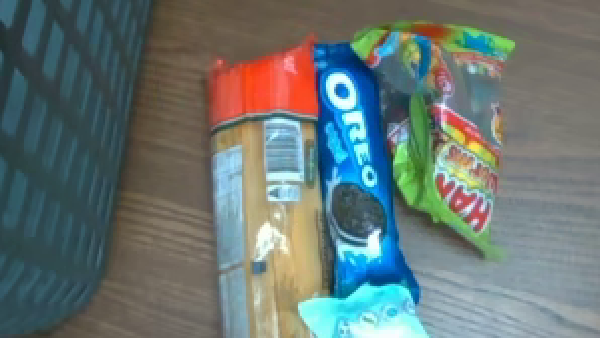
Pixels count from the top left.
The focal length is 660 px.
Depth reading at the surface at (97, 250)? No need to be exact. Tell me briefly.
17 inches, roughly.

Can you measure the surface at (212, 220) to the surface at (168, 159)? No need to be exact. Tell me briefly.
Around 2 inches.

i need the depth for the surface at (574, 59)
No need to be exact. Tell me briefly.
Estimated at 20 inches.

Of the surface at (168, 159) and the surface at (121, 29), which sits deeper in the scene? Tell me briefly.
Looks like the surface at (168, 159).

Taking 9.4 inches as the threshold, is the surface at (307, 226) beyond it from the camera? Yes or no?
Yes.

What's the straight distance from the surface at (121, 29) over to the surface at (307, 226)? No need to be exact. Tell me briefly.
My estimate is 7 inches.

